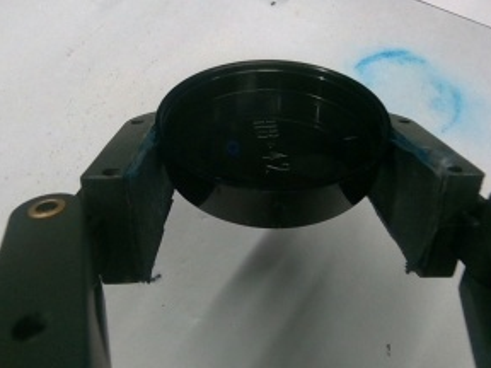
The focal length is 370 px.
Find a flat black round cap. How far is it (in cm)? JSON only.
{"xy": [273, 142], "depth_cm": 9.6}
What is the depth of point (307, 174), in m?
0.09
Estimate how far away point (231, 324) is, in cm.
12.4
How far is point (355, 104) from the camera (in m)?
0.09
